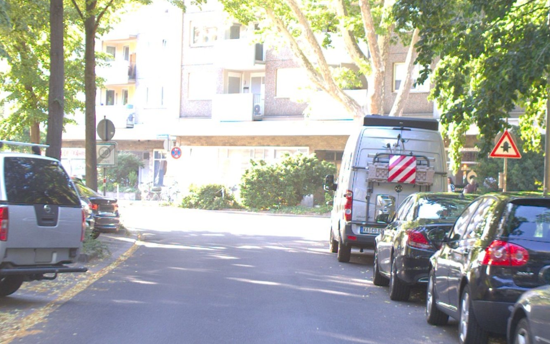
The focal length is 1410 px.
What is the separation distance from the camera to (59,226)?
16.5 meters

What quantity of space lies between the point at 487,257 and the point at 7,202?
614 centimetres

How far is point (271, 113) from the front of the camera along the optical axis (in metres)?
73.0

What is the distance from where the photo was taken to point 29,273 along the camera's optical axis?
16.1 m

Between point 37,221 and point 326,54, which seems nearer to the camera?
point 37,221

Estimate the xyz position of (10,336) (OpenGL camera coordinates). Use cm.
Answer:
(-249, -154, -1326)

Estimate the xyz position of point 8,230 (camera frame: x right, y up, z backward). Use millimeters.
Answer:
(-2968, -644, -15642)

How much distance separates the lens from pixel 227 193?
62253 mm

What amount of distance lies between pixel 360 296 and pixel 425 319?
2.70 meters

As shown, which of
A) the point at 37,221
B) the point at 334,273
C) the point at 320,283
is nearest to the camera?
the point at 37,221

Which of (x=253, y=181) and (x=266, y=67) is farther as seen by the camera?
(x=266, y=67)

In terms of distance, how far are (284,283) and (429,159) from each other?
6224mm

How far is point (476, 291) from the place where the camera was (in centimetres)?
1293

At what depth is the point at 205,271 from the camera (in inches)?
902

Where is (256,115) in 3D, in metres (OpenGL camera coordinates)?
(-0.91, 2.78, -70.94)

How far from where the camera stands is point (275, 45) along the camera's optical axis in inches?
2874

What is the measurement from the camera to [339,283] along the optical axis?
20.9 meters

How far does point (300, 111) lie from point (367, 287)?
162 ft

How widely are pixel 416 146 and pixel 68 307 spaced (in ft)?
36.1

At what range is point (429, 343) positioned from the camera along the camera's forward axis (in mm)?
13274

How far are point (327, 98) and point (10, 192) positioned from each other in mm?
51898

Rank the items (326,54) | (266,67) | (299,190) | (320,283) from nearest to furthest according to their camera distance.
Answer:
(320,283), (299,190), (326,54), (266,67)

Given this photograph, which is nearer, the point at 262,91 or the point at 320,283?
the point at 320,283
